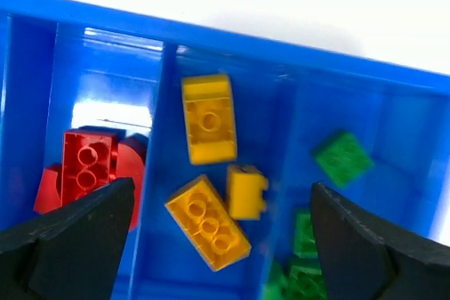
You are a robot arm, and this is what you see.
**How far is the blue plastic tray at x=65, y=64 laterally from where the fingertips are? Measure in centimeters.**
11.2 centimeters left.

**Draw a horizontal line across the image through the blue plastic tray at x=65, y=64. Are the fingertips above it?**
No.

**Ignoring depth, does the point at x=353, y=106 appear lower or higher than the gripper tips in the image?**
Higher.

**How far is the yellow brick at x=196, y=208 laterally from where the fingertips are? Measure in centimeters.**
2.0 centimeters left.

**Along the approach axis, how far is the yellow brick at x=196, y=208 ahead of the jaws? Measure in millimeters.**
About 41 millimeters.

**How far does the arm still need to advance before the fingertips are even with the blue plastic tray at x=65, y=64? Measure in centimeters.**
About 11.6 centimeters.

